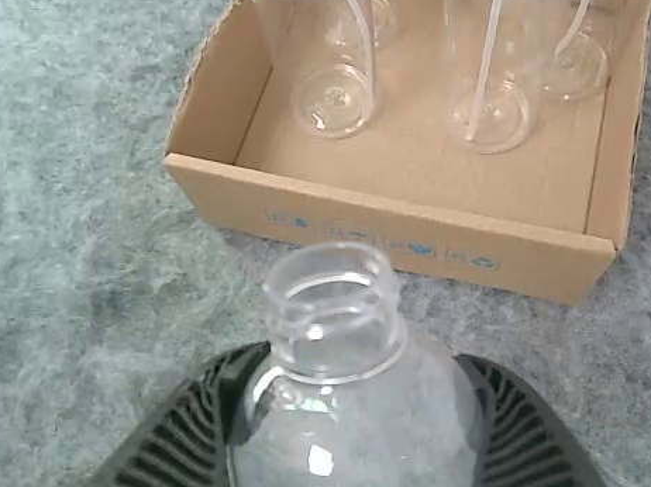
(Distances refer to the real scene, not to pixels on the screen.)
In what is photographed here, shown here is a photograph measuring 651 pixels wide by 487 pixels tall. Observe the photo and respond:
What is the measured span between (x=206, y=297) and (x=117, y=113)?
0.109m

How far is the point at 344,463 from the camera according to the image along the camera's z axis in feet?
0.359

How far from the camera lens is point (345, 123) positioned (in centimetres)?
28.9

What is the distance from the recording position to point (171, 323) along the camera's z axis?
26.5 cm

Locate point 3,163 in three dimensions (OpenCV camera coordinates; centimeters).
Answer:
(-14.9, -3.7, 31.3)

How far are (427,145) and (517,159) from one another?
0.132 ft

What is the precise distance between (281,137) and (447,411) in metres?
0.203

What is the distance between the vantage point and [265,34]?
282 millimetres

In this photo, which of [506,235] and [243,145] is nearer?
[506,235]

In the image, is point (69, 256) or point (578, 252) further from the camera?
point (69, 256)

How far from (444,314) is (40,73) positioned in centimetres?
23.5

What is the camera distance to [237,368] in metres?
0.123

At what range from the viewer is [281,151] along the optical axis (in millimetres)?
292

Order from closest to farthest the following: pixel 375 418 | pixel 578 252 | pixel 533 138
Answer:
pixel 375 418 < pixel 578 252 < pixel 533 138

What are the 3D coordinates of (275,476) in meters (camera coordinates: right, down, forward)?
(-0.009, 0.041, 0.113)

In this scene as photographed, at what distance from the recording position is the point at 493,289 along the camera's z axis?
250 mm

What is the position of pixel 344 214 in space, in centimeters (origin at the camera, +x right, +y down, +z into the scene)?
(0.7, -1.0, 22.6)

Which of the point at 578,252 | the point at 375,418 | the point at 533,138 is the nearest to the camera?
the point at 375,418

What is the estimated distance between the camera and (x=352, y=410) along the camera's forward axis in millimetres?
112

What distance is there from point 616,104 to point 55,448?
260mm

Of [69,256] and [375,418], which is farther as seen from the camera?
[69,256]

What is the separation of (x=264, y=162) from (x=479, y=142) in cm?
9.6

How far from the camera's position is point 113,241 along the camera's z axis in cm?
28.6
